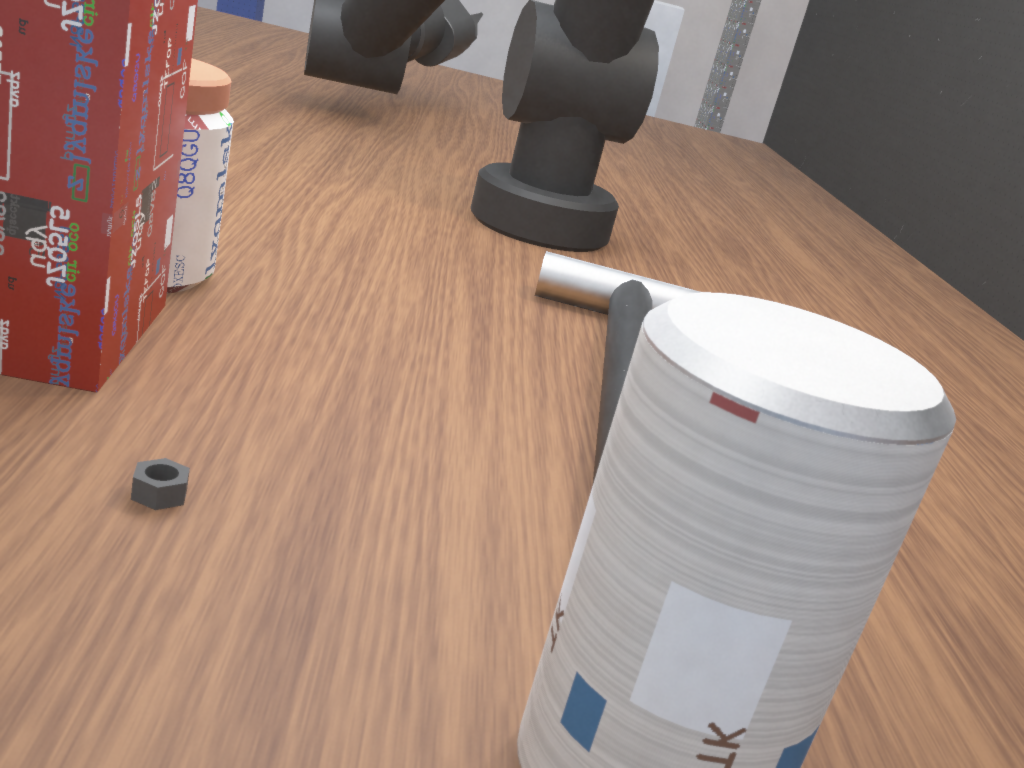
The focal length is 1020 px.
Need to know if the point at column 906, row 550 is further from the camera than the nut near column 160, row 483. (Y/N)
Y

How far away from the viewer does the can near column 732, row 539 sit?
It's about 195 mm away.

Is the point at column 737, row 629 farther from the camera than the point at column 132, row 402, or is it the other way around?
My answer is the point at column 132, row 402.

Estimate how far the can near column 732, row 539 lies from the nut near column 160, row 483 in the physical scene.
My estimate is 194 mm.

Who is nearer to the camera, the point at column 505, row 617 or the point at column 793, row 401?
The nearer one is the point at column 793, row 401.

